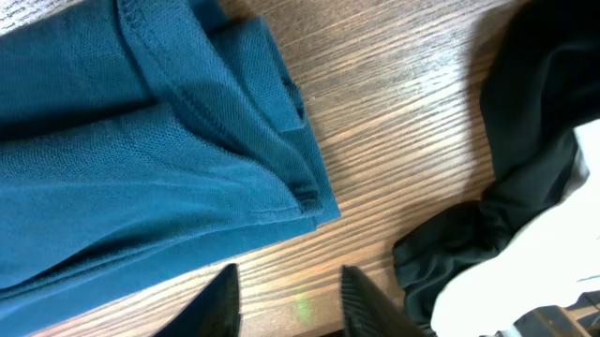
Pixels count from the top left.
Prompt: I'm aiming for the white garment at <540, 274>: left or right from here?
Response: That's right.

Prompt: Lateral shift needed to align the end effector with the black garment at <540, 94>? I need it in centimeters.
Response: For the black garment at <540, 94>: 11.0 centimeters to the right.

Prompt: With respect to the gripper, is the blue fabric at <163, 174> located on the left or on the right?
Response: I'd say left.

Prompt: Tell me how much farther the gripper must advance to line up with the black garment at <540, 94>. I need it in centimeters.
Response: 6.7 centimeters more.

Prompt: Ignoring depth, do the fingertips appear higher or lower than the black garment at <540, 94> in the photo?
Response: The fingertips are lower in the photo.

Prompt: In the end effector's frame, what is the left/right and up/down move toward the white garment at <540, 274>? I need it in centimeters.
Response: The sideways and vertical offset from the gripper's axis to the white garment at <540, 274> is 19.1 centimeters to the right and 10.4 centimeters down.

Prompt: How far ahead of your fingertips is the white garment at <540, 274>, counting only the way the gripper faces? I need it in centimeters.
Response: 11.0 centimeters from the fingertips.

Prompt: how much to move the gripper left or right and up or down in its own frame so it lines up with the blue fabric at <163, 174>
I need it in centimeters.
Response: To line the gripper up with the blue fabric at <163, 174> in its own frame, it should move 5.0 centimeters to the left and 2.2 centimeters up.

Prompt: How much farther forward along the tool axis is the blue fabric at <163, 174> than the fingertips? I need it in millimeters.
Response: 30 millimeters ahead.

